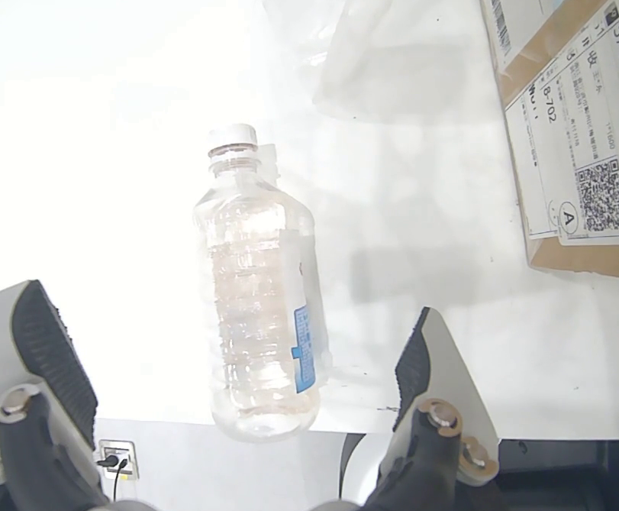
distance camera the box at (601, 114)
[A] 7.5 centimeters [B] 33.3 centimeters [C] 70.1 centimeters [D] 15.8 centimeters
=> [D] 15.8 centimeters
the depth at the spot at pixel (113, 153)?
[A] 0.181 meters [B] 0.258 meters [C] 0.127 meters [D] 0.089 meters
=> [B] 0.258 meters
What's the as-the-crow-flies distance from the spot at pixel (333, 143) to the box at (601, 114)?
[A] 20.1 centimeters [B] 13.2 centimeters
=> [B] 13.2 centimeters
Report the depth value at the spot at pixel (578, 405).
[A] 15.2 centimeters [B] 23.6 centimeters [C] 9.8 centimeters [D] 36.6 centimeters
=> [B] 23.6 centimeters
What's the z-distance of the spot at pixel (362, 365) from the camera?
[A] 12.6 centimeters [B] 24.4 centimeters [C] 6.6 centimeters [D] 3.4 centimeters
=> [B] 24.4 centimeters
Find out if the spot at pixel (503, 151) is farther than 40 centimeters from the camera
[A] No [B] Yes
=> [A] No
